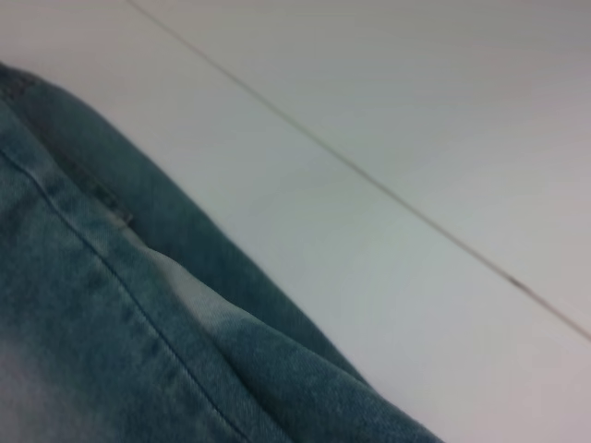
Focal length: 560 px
[request] Distance of the spot at (254, 28) from the lens?
A) 220 millimetres
B) 569 millimetres
C) 354 millimetres
D) 137 millimetres
[reply] B) 569 millimetres
[request] Nearer to camera: the spot at (137, 108), or the spot at (421, 29)?
A) the spot at (421, 29)
B) the spot at (137, 108)
[reply] B) the spot at (137, 108)
[request] Camera-to-spot at (85, 172) range?
A) 380 millimetres
B) 680 millimetres
[reply] A) 380 millimetres
